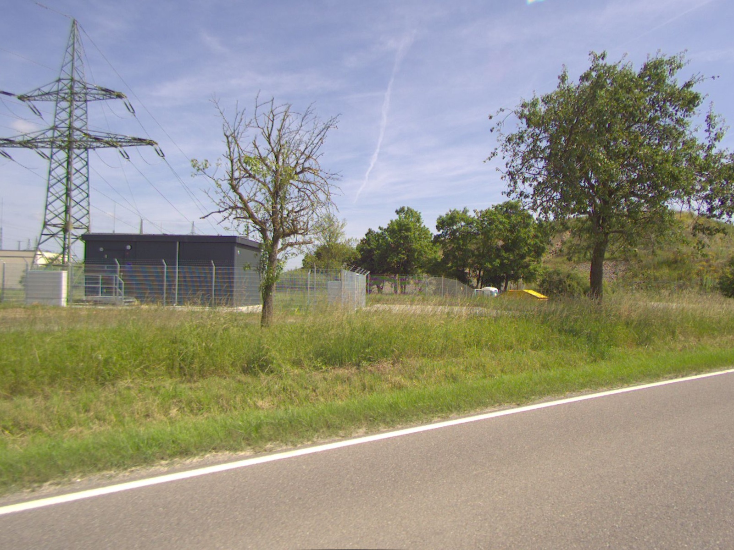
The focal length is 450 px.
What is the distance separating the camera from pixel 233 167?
25.0 feet

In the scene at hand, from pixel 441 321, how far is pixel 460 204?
48483 millimetres

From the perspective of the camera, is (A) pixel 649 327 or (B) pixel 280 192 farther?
(A) pixel 649 327

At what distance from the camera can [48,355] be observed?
18.4 feet

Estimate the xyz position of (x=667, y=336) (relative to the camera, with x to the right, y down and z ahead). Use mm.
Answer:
(8230, 1613, 12598)

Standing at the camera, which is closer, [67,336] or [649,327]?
[67,336]

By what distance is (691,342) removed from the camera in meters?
12.7

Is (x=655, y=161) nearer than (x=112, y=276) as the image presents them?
Yes

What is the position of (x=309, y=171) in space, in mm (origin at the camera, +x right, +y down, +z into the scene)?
(-1021, -1750, 7940)

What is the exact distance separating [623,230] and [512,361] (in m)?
6.40

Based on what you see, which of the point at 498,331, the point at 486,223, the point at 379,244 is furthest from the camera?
the point at 379,244

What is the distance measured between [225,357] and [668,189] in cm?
1297

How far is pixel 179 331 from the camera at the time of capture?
6.71 metres

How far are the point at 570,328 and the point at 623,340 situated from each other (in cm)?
152

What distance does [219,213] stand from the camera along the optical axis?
8059 mm

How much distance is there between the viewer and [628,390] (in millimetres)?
6583

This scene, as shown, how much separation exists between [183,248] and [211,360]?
1939 centimetres

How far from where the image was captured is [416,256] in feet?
223

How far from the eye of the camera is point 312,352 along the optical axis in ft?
24.5

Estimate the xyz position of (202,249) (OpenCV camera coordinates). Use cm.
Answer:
(-895, -132, 2435)

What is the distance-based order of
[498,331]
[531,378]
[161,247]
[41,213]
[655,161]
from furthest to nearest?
1. [41,213]
2. [161,247]
3. [655,161]
4. [498,331]
5. [531,378]

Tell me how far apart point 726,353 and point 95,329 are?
39.7 feet

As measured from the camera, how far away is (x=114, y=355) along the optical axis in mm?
5944
